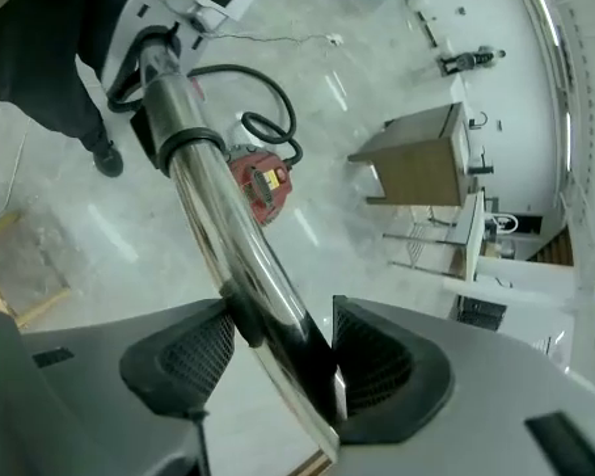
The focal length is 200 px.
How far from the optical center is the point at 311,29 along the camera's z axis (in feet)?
3.403

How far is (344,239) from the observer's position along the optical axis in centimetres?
152.6

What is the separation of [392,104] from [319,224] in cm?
165.5

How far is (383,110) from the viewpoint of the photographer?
1666 millimetres

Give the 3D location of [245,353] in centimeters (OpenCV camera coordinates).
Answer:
(-31.2, 74.4, 118.9)

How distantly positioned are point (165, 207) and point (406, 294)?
2730mm

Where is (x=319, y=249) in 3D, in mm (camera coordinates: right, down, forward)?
(149, 83, 1389)

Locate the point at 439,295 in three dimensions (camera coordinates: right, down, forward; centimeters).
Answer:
(277.1, 119.9, 353.0)

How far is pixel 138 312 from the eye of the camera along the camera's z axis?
790mm

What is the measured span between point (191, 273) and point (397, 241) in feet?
6.455

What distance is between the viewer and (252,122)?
0.948 m

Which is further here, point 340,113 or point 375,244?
point 375,244

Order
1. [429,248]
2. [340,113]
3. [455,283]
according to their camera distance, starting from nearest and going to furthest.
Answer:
[340,113] < [429,248] < [455,283]

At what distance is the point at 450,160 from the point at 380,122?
980mm

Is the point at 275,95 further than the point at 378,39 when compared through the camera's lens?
No

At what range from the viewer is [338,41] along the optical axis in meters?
1.214

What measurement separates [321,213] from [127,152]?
3.850 feet

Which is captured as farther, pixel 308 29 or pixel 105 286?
pixel 308 29

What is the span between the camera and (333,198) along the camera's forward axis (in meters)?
1.398

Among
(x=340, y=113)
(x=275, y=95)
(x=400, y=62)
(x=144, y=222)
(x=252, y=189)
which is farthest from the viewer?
(x=400, y=62)

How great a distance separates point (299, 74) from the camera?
1058mm

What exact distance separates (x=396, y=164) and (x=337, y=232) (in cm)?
63.2

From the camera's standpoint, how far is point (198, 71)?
0.716 m
